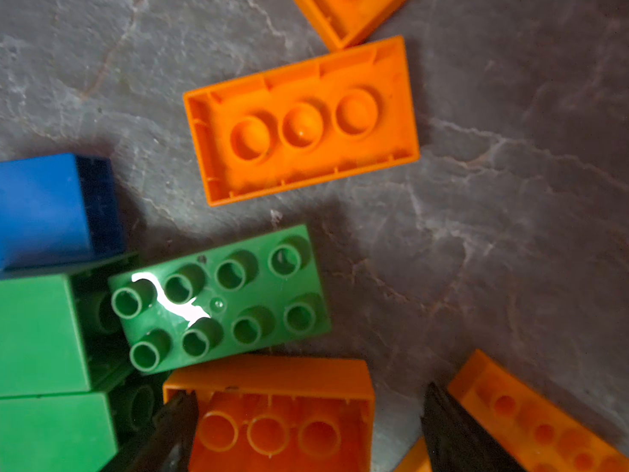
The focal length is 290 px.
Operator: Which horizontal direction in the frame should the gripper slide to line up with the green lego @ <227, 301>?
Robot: Left
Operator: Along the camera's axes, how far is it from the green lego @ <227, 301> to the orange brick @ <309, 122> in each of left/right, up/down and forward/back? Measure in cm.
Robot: 2.5 cm right, 5.0 cm up and 0.0 cm forward
